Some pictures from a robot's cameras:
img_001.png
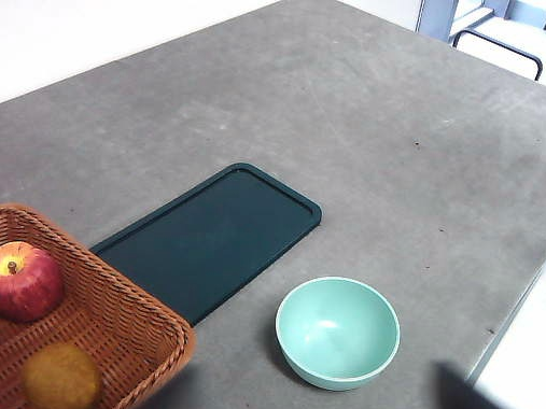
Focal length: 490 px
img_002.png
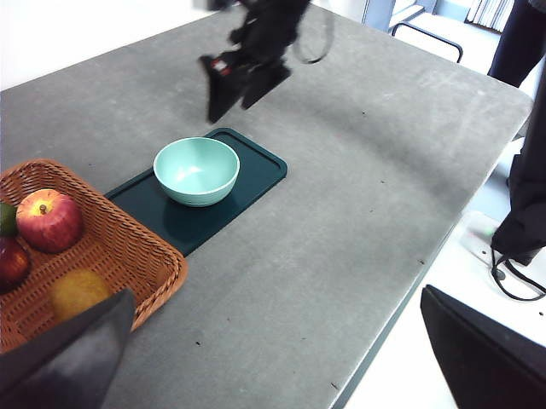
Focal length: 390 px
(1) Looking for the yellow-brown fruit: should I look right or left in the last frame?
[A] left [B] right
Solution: [A]
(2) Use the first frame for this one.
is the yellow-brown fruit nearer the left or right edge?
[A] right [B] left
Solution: [B]
